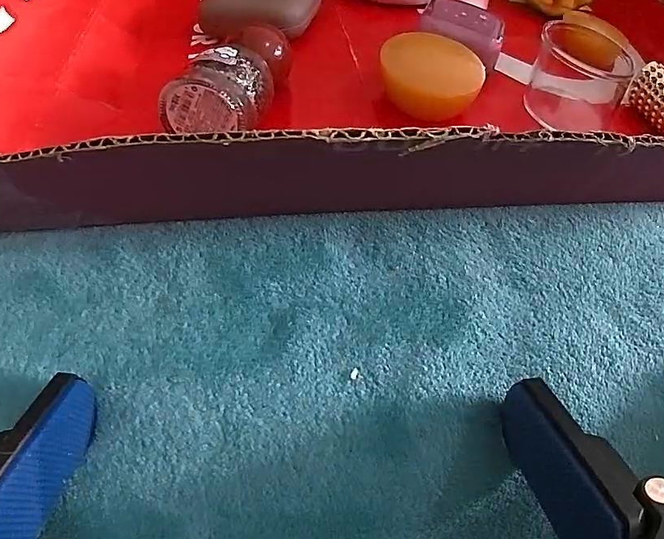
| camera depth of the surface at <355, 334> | 5 inches. |
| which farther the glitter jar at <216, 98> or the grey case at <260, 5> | The grey case. |
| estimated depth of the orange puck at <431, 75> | 6 inches. |
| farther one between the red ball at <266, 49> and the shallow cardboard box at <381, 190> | The red ball. |
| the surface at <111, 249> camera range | 5 inches. |
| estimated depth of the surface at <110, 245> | 5 inches. |
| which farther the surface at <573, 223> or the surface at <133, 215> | The surface at <573, 223>. |
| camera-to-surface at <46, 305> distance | 5 inches. |
